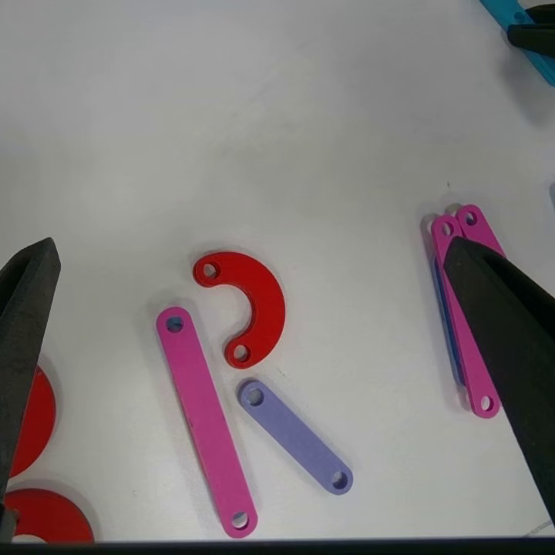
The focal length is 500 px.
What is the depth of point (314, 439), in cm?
28.8
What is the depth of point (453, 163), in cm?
33.5
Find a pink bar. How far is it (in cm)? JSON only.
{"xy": [176, 326], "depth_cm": 27.9}
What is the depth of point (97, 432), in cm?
26.8
